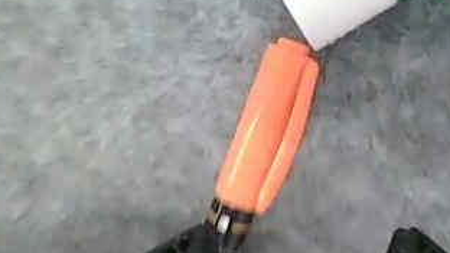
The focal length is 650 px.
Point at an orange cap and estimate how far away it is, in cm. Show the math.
Pixel: (270, 127)
Opposite edges: (240, 209), (301, 44)
Size in pixels = sqrt((301 - 240)^2 + (209 - 44)^2) = 176 px
Actual size: about 4.2 cm
Distance from the camera = focal length * actual size / size in pixels = 650 * 4.2 / 176 = 15.5 cm
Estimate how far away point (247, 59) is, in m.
0.163
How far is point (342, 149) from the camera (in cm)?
16.3
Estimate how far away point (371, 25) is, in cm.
15.9
